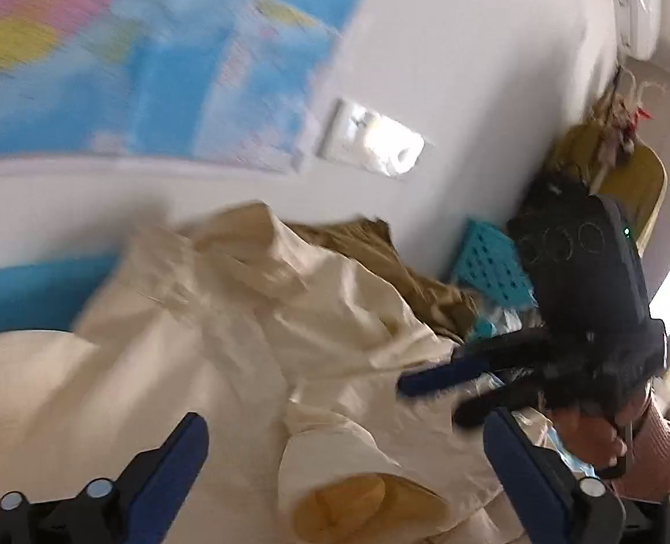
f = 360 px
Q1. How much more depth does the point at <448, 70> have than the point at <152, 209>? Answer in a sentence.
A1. With the point at <152, 209> set to zero depth, the point at <448, 70> sits at 17.5 cm.

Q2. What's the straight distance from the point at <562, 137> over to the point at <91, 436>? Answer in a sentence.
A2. A string stretched from the point at <562, 137> to the point at <91, 436> would measure 139.2 cm.

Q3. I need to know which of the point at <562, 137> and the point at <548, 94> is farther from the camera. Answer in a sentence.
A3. Out of the point at <562, 137> and the point at <548, 94>, the one further from the camera is the point at <562, 137>.

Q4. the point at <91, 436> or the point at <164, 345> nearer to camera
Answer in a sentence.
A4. Between the point at <91, 436> and the point at <164, 345>, the one closer to the camera is the point at <91, 436>.

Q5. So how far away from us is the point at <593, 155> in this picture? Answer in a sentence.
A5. In this image, the depth of the point at <593, 155> is roughly 89.9 cm.

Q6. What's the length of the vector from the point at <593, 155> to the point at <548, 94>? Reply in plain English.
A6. Straight-line distance, the point at <593, 155> to the point at <548, 94>: 26.8 cm.

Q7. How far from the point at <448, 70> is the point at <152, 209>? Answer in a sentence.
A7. The actual distance between the point at <152, 209> and the point at <448, 70> is close to 50.4 cm.

